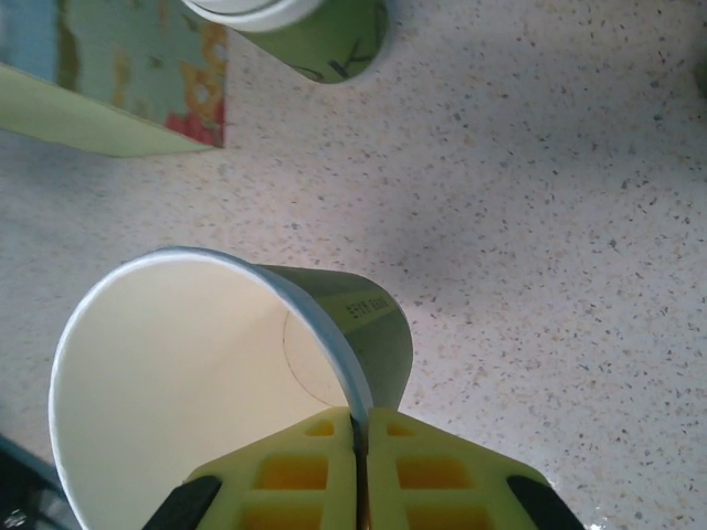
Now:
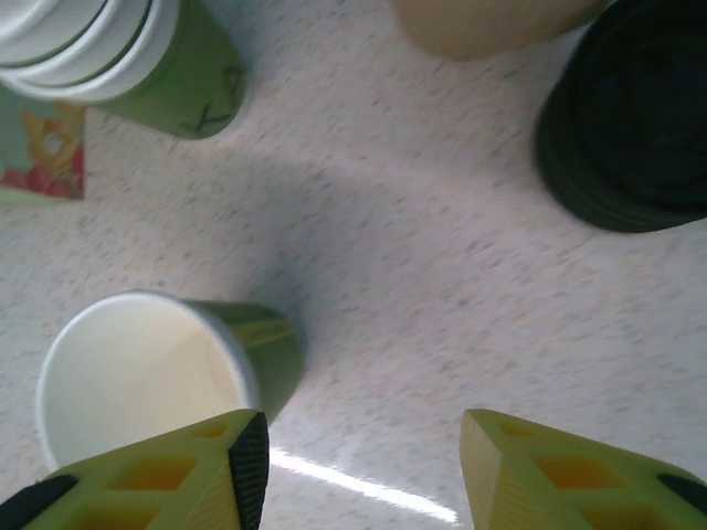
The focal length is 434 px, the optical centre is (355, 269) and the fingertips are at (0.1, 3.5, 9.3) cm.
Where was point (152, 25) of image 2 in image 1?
out of view
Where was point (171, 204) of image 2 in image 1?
[306, 150]
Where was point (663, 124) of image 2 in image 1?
out of view
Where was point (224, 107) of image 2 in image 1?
[370, 45]
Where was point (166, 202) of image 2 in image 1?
[301, 148]
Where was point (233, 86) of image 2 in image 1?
[379, 24]
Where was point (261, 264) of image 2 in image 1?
[395, 206]
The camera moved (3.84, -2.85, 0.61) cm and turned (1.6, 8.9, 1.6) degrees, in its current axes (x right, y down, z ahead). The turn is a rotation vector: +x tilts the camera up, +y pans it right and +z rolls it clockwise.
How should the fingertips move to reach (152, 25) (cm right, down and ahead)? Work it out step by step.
Match in image 1: out of view, so can't triangulate
Depth by eye: about 16.0 cm
Right of the camera: about -7.6 cm
Down from the camera: about -9.1 cm
Offset = (right, down, depth) - fingertips = (-7.6, -9.1, 16.0) - (0.1, 3.5, 9.3) = (-7.7, -12.6, 6.7) cm
Between the fingers? no
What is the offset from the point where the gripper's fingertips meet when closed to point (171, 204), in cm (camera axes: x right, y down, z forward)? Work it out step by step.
Match in image 1: (306, 150)
Lens distortion: small
Corrected for the turn = (306, 150) rotated by (-1.6, -8.9, -1.6) degrees = (233, 162)
Parallax in x = 233 - 171 = 62 px
Pixels from centre = 233 - 355 = -122 px
Depth = (focal length * move right - pixels from centre * move ahead) / parallax = (434 * 3.84 - (-122) * 0.61) / 62 = (1666.56 - (-74.42)) / 62 = 1740.98 / 62 = 28.1 cm
Right of the camera = (x - centre x) * depth / focal length = (171 - 355) * 28.1 / 434 = -11.9 cm
Down from the camera = (y - centre y) * depth / focal length = (204 - 269) * 28.1 / 434 = -4.2 cm
Offset = (right, down, depth) - fingertips = (-11.9, -4.2, 28.1) - (0.1, 3.5, 9.3) = (-12.0, -7.7, 18.8) cm
Between the fingers? no
